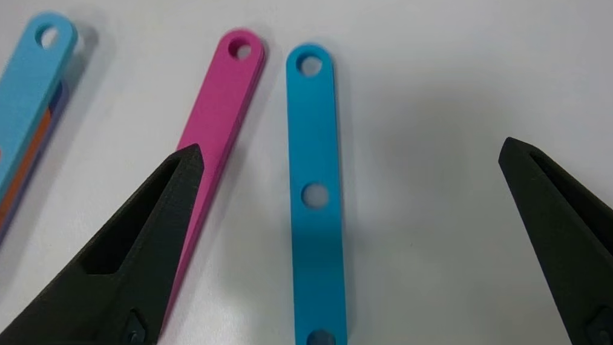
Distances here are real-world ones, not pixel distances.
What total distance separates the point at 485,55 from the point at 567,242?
94 mm

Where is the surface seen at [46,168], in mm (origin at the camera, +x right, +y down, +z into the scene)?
(-104, -2, 160)

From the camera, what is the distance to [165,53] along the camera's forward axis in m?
0.166

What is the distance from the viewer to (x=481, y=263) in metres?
0.142

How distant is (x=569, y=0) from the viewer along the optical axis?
0.158 metres

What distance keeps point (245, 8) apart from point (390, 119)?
0.077 m

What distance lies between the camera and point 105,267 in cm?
8.6

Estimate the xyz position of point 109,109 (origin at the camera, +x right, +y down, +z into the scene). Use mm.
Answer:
(-80, -26, 163)

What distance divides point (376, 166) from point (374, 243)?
0.029 meters

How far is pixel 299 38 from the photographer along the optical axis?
0.534 feet

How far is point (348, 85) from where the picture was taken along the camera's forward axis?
15.8 centimetres

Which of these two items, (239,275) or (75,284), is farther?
(239,275)

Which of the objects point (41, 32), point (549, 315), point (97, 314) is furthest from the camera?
point (41, 32)

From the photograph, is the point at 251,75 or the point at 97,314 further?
the point at 251,75

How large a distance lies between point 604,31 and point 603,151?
0.050 m

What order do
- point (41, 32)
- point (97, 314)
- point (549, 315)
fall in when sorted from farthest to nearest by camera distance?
point (41, 32) → point (549, 315) → point (97, 314)

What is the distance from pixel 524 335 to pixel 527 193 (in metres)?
0.062

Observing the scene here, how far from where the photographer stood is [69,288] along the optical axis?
0.249 feet

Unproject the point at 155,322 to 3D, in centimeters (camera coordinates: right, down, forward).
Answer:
(-3.5, 3.5, 9.2)

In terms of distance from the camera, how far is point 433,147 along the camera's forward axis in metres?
0.151

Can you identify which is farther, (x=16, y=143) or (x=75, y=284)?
(x=16, y=143)

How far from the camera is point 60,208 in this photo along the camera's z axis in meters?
0.157
